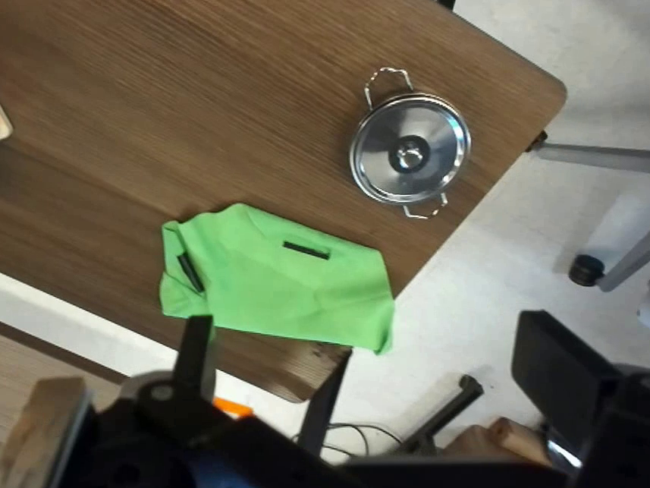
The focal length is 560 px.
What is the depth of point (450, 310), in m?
1.408
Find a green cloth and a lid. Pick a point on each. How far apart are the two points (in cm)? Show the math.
Green cloth: pixel (284, 293), depth ≈ 59.4 cm
Lid: pixel (412, 141), depth ≈ 47.0 cm
Gap in the image plane ≈ 16.9 cm
Depth gap = 59.4 − 47.0 = 12.4 cm
Total distance = √(gap in the image plane² + depth gap²) = √(16.9² + 12.4²) = 21.0 cm
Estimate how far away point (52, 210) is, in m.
0.573
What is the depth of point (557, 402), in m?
0.139
